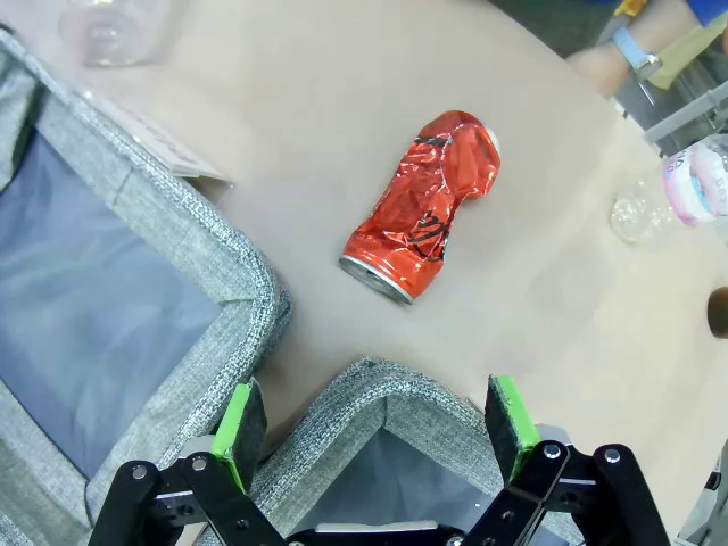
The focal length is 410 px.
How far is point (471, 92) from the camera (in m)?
0.296
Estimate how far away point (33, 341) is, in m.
0.218
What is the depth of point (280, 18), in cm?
28.1
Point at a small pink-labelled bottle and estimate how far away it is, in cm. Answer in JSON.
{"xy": [698, 182], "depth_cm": 20.2}
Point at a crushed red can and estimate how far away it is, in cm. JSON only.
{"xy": [423, 206], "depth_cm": 23.2}
